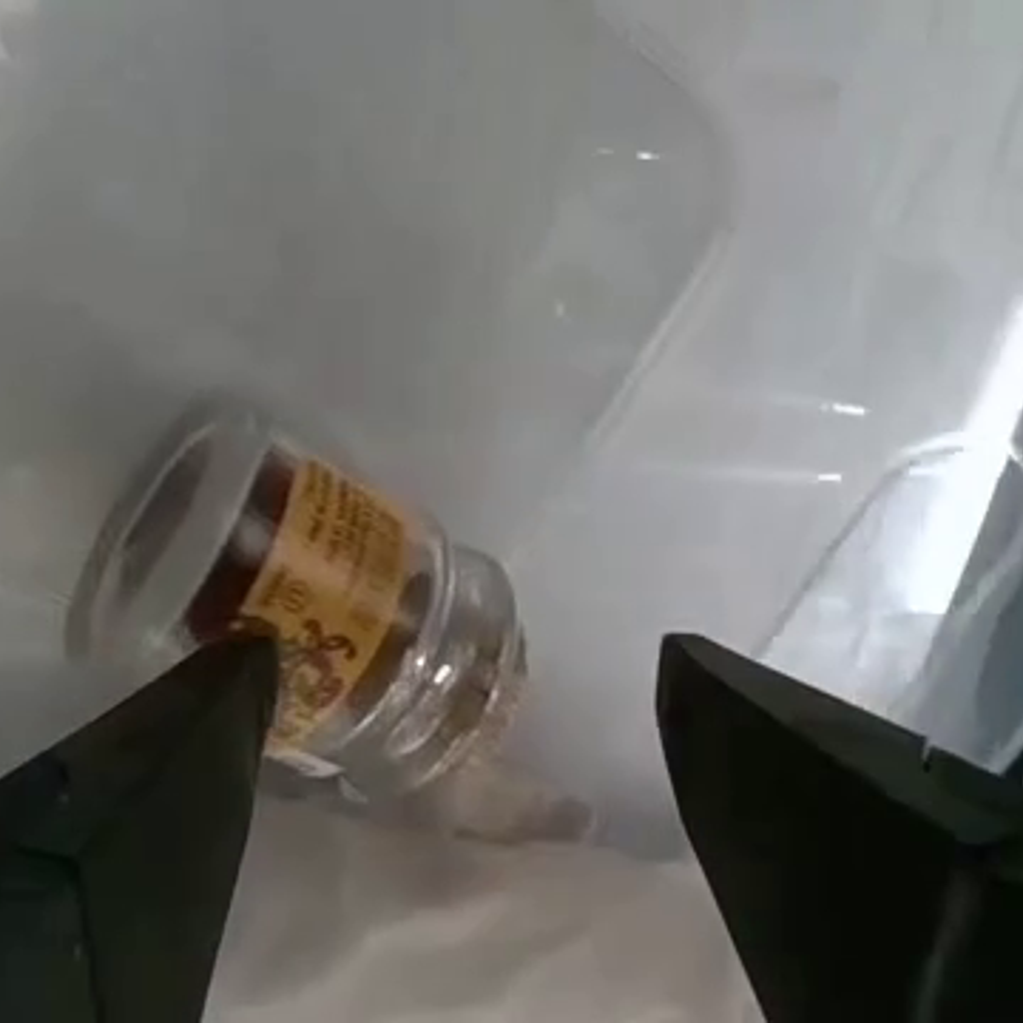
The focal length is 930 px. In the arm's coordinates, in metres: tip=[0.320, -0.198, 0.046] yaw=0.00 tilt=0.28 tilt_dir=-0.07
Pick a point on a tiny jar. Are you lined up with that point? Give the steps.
Tiny jar: at (254, 541)
Spot straight below the gripper: (432, 616)
Error right in the picture ≈ -0.023 m
Error up in the picture ≈ 0.013 m
Picture right, in the arm's axes = (cos(yaw), sin(yaw)) = (cos(0.00), sin(0.00)) = (1.000, 0.000)
Picture up, in the arm's axes = (-sin(yaw), cos(yaw)) = (0.000, 1.000)
Move = error right × picture right + error up × picture up = -0.023 × (1.000, 0.000) + 0.013 × (0.000, 1.000) = (-0.023, 0.013) m
New position = tip + move = (0.320, -0.198) + (-0.023, 0.013) = (0.297, -0.185) m
Length of the move = √((-0.023)² + 0.013²) = 0.026 m
Lined up (within 0.02 m)? 0.026 ≥ 0.02, so no
